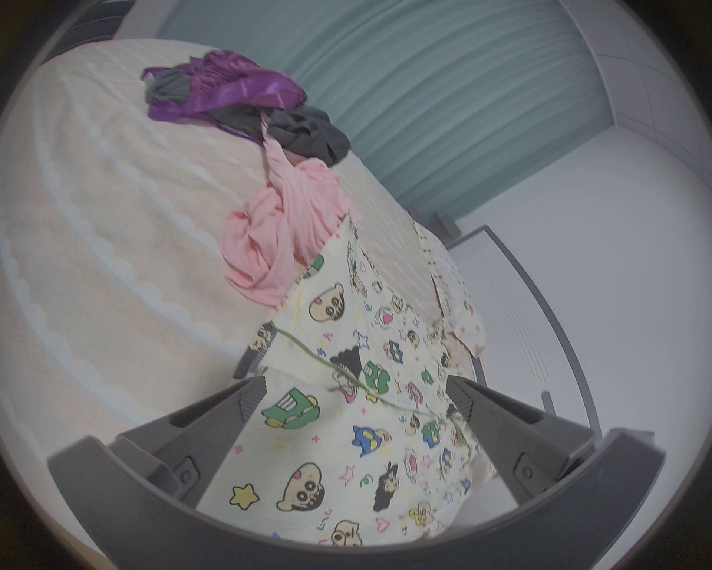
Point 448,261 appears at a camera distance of 96.0 cm.
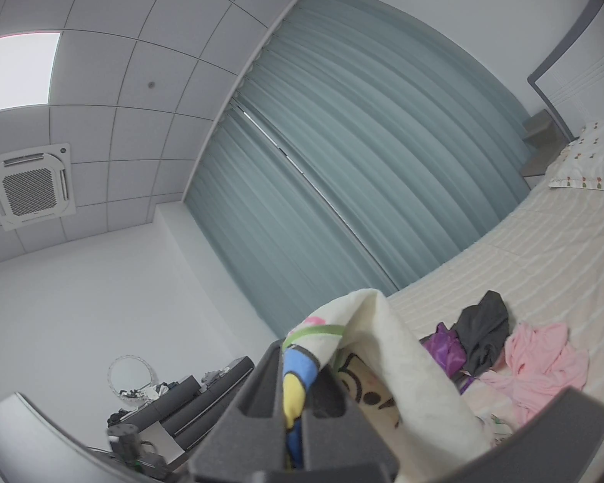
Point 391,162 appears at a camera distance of 133.7 cm.
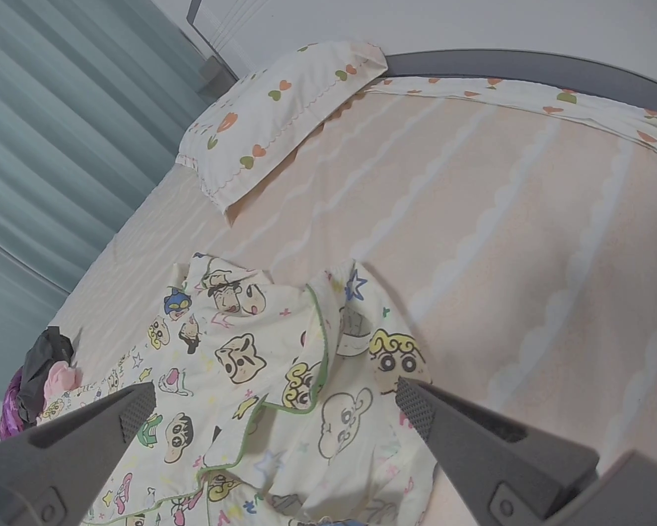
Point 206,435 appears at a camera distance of 18.0 cm.
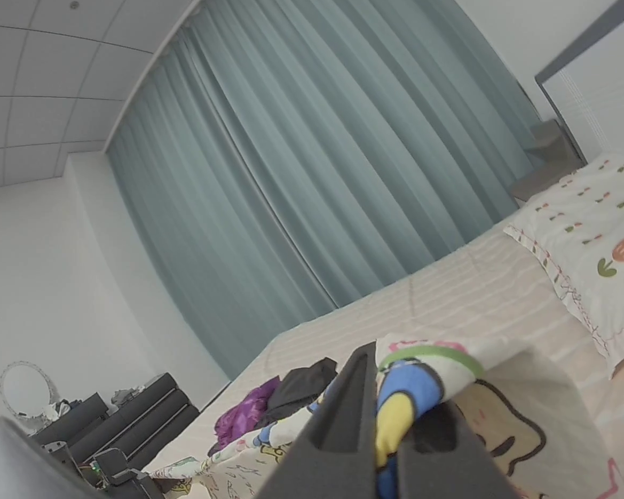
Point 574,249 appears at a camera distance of 36.6 cm.
